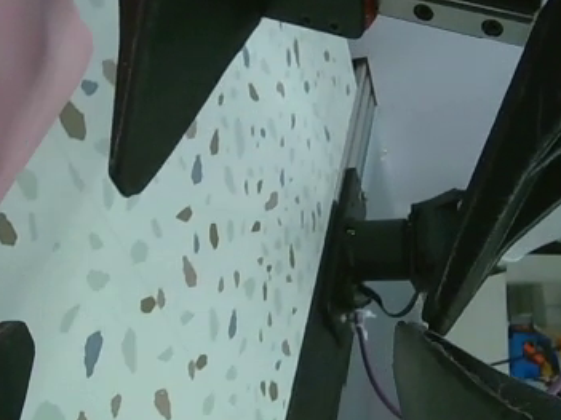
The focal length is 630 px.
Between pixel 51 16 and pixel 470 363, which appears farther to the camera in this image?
pixel 51 16

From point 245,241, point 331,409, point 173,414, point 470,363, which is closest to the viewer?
point 470,363

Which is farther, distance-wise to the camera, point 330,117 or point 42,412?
point 330,117

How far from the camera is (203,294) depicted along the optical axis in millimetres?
357

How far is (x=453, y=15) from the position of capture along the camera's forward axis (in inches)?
7.02

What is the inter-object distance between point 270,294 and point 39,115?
262 mm

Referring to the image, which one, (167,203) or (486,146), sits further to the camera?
(167,203)

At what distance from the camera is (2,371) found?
0.125 m

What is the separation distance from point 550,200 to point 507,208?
0.114ft

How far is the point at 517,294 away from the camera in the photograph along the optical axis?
3.244 meters

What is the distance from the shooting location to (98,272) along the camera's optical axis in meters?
0.263

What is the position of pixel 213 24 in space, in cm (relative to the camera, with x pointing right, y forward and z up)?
(-2.0, 18.3, 5.4)

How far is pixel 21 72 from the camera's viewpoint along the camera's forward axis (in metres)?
0.226

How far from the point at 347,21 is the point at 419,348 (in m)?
0.104

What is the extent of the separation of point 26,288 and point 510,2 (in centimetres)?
18.3

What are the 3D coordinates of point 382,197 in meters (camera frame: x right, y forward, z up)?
(0.144, 0.898, 0.018)

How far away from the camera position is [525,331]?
3046 millimetres

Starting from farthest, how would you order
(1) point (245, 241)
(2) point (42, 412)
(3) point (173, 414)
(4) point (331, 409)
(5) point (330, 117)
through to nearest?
(5) point (330, 117)
(4) point (331, 409)
(1) point (245, 241)
(3) point (173, 414)
(2) point (42, 412)

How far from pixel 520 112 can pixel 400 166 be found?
0.835m

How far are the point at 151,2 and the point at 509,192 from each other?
96 mm

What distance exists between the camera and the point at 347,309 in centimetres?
63.1

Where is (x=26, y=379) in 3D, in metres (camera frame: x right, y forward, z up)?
(-0.060, 0.142, -0.040)

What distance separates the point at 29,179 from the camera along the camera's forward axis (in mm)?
228
